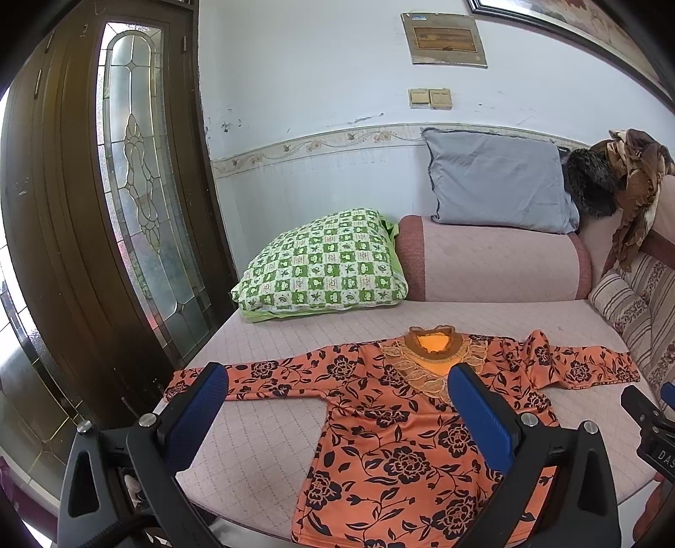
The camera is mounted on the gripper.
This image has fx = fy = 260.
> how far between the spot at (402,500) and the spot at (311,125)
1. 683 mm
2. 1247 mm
2. 1247 mm
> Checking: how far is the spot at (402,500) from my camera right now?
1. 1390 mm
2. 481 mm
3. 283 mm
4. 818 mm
3. 283 mm
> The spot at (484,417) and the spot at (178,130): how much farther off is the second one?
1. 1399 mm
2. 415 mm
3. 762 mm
3. 762 mm
